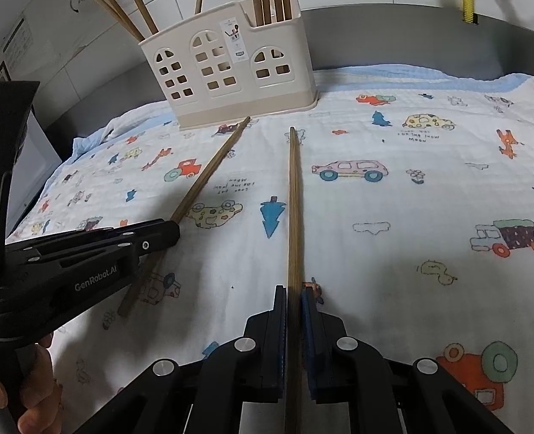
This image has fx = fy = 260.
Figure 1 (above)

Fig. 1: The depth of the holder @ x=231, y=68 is 25.5 centimetres.
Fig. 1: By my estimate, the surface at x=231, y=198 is 19.7 centimetres from the camera.
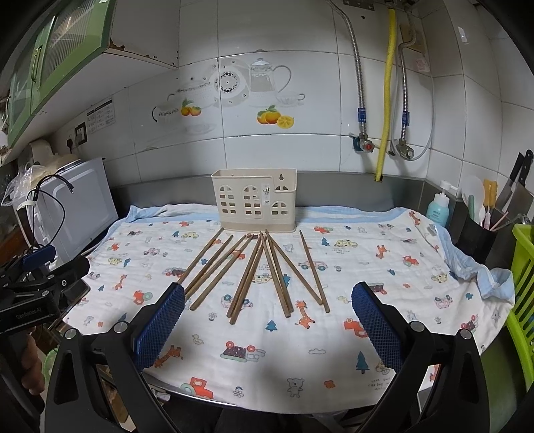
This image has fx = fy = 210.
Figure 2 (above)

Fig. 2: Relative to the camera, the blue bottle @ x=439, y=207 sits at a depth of 39.7 centimetres.
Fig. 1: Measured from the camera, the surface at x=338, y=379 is 6.4 centimetres away.
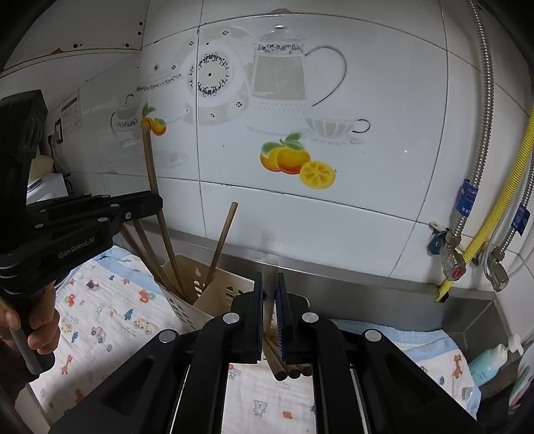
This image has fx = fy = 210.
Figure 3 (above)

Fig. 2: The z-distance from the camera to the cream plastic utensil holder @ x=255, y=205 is 47.0 centimetres.
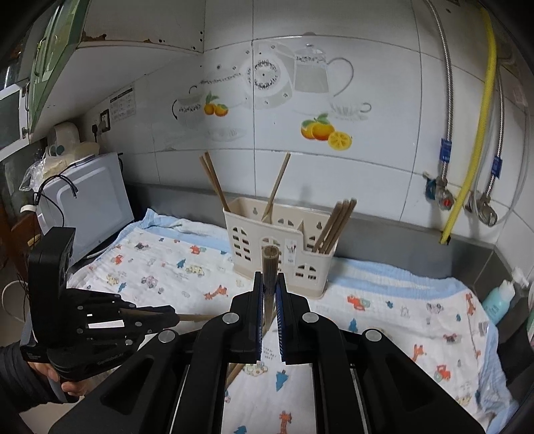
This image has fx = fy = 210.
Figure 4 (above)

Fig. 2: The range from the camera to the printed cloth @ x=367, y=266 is 36.7 centimetres.
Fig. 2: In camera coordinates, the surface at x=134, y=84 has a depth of 44.4 centimetres.
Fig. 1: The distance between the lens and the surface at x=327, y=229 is 15.3 centimetres.
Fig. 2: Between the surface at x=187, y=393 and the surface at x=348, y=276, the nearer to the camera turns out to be the surface at x=187, y=393.
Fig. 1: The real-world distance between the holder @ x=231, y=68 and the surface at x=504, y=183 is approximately 28.3 centimetres.
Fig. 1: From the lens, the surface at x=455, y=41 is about 25.0 centimetres away.
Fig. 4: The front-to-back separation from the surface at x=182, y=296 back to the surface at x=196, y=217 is 18.8 centimetres.
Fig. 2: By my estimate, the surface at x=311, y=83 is 44.3 centimetres from the camera.
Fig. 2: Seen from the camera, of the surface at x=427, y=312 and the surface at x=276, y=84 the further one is the surface at x=276, y=84.
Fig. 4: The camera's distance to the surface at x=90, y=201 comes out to 42.5 centimetres.
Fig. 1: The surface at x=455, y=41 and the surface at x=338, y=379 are 45.0 centimetres apart.
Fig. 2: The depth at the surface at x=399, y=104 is 42.3 centimetres.
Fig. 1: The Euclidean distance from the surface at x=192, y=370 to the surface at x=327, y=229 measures 11.0 centimetres.
